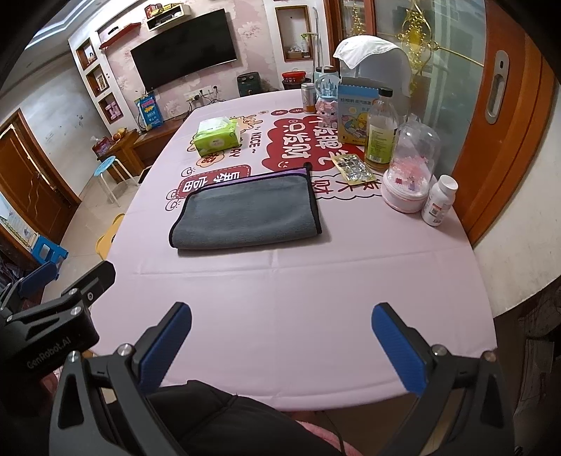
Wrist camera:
Give the depth of the blister pack seen at (352, 167) relative to the camera. (in cm) Return JSON.
Answer:
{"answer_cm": 47.2}
How much distance separates the camera from the spot at pixel (204, 280) (cm)? Return JSON.
Answer:
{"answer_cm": 37.1}
Is the white pill bottle seen at (438, 200) out past 62 cm from the camera? Return JSON.
Answer:
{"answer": false}
Check if the spot at pixel (299, 402) is closer to camera than the spot at pixel (348, 156). Return JSON.
Answer:
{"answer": true}
How far back from the lens is the spot at pixel (162, 155) (cm)? Return JSON.
Answer:
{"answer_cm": 69.5}
Is it the case that the spot at pixel (207, 253) is closer to the camera than the spot at pixel (316, 342)? Return JSON.
Answer:
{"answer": false}
how far is it the blister pack seen at (352, 167) to the white pill bottle seen at (438, 200)
(in cm) Return JSON.
Answer:
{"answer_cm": 22.3}
